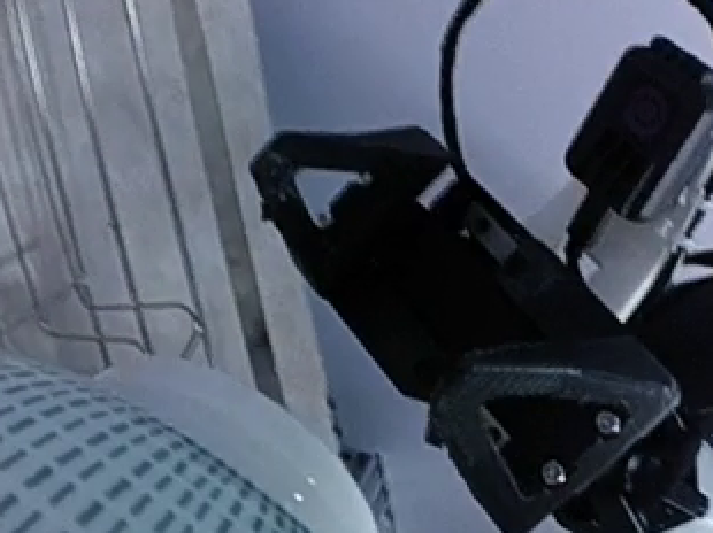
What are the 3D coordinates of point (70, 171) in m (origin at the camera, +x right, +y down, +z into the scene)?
(-0.154, -0.052, 0.417)

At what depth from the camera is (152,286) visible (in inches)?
19.02

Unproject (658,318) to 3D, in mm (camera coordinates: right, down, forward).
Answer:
(120, 20, 308)

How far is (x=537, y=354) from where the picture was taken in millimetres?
221

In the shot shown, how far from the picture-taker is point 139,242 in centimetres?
47.4

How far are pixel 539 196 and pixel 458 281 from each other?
45.3 centimetres

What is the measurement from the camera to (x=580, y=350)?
0.225 meters

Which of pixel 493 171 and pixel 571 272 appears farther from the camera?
pixel 493 171

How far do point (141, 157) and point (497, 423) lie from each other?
0.322 meters

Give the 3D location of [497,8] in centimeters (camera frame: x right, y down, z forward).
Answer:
(11.6, -21.8, 65.2)

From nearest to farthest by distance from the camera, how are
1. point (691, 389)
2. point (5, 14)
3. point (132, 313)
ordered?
point (691, 389) < point (5, 14) < point (132, 313)

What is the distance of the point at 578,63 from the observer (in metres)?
0.644

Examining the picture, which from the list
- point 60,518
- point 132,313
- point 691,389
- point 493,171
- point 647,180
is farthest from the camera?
point 493,171

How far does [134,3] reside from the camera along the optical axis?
18.74 inches

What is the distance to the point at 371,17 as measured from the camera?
68.8 centimetres

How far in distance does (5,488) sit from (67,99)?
0.402m

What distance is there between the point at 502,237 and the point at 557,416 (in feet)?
0.197

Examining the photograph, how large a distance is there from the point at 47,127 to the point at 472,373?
0.284 meters

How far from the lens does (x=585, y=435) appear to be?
235mm

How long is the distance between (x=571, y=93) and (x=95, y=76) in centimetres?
39.3

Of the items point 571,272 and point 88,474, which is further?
point 571,272

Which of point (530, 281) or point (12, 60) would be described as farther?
point (12, 60)

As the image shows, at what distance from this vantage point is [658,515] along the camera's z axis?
32.4 cm
